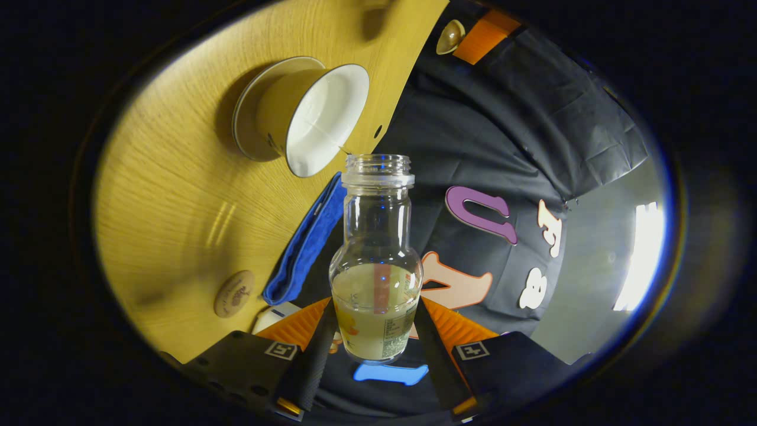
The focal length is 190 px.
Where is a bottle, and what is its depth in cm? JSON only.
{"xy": [377, 268], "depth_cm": 9.0}
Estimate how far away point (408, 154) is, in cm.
67.0
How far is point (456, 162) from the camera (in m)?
0.640
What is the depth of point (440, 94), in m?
0.555
